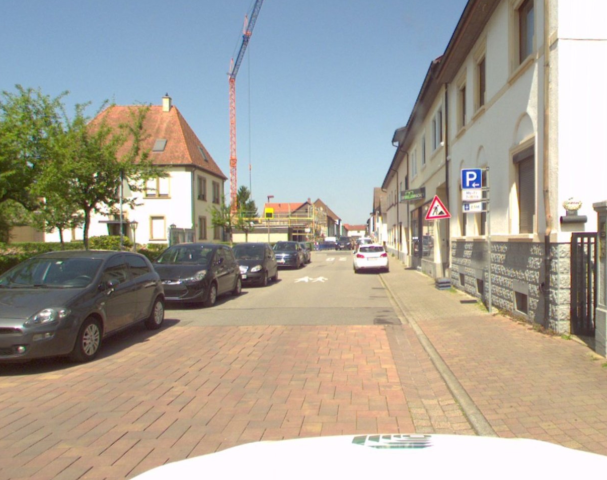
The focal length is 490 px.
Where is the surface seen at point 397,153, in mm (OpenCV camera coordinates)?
(6383, -5602, 31659)

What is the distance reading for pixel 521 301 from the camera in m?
8.88

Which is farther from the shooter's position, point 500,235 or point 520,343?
point 500,235

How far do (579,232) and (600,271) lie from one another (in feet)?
3.98

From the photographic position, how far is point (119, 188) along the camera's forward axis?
14515 mm

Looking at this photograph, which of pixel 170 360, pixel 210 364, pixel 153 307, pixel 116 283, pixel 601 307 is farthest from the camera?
pixel 153 307

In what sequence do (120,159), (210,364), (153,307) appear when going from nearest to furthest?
(210,364) → (153,307) → (120,159)

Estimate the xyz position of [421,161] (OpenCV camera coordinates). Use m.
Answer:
(5.83, -3.70, 22.94)

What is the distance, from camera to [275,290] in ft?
55.3

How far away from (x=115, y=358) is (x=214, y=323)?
10.1 ft

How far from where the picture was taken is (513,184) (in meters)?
9.13

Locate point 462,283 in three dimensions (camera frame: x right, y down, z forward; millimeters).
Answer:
(4858, 1288, 14101)

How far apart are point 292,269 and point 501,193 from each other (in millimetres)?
20533

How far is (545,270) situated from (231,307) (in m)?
7.84

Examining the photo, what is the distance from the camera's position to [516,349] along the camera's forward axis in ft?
20.7

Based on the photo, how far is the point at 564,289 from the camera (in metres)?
6.87

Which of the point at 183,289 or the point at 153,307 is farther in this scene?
the point at 183,289

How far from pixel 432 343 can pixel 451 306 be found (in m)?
3.88

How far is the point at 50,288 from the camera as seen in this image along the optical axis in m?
7.43

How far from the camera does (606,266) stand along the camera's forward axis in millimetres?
5444

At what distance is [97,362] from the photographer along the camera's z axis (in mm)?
7201

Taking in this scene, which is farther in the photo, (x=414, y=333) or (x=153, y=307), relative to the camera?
(x=153, y=307)

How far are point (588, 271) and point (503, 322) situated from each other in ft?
6.74
